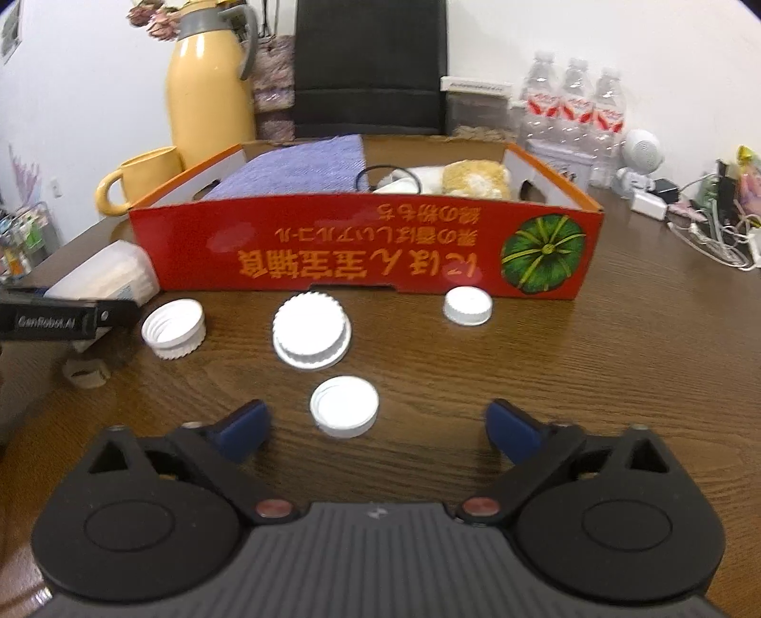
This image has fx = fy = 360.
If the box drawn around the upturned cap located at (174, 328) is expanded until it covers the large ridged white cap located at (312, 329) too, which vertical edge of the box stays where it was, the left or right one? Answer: left
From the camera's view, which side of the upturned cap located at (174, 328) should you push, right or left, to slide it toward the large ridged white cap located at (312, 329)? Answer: left
